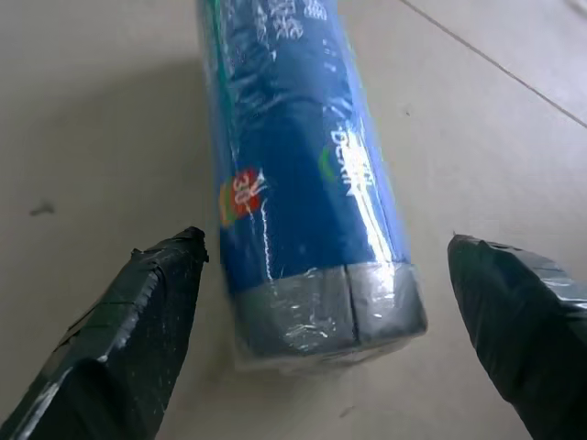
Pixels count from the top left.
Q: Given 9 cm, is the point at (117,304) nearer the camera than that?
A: Yes
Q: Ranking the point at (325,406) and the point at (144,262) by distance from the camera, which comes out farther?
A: point at (325,406)
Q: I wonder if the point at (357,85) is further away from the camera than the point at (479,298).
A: Yes
